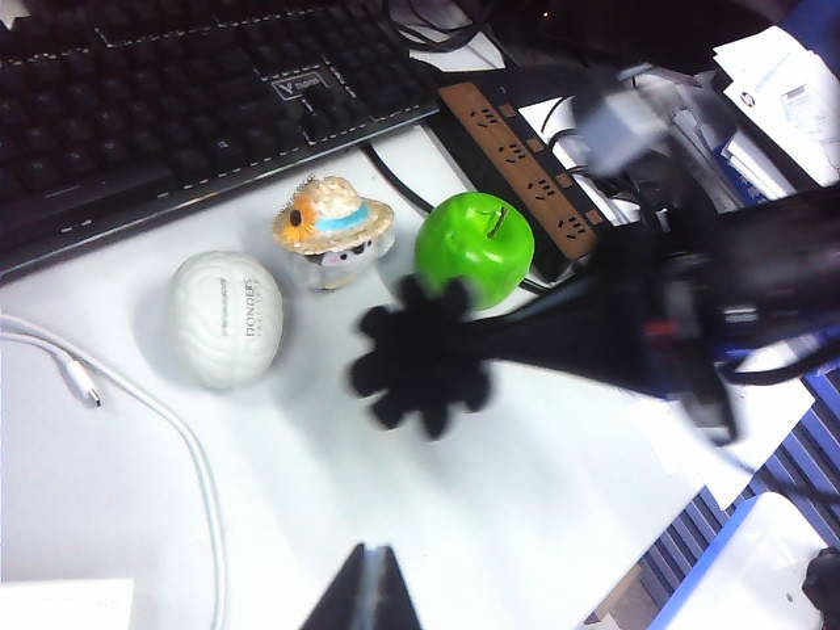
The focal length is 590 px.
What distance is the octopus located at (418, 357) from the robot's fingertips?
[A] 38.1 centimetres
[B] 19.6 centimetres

B

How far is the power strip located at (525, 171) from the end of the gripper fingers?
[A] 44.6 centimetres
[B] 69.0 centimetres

A

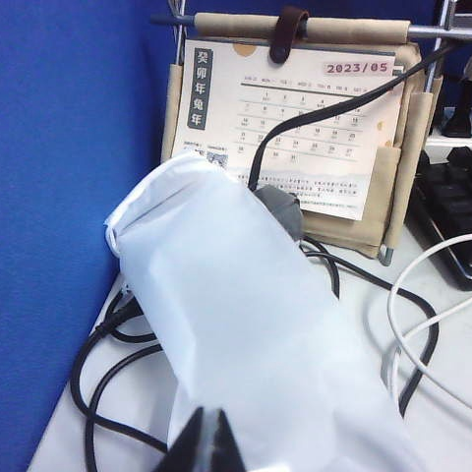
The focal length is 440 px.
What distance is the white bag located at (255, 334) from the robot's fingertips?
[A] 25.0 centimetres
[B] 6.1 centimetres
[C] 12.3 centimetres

C

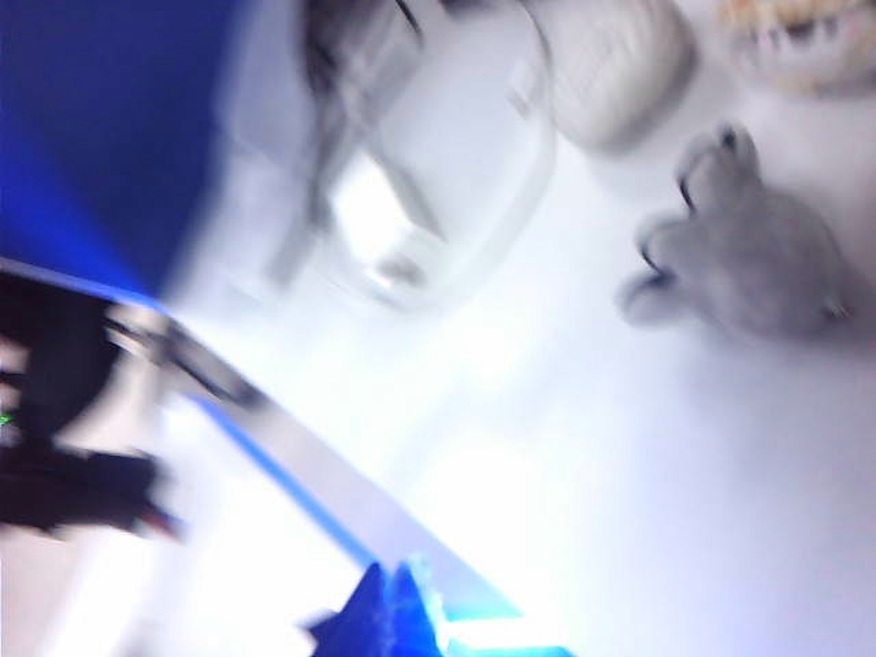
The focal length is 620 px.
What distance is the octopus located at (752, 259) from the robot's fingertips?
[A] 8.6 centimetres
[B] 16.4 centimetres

B

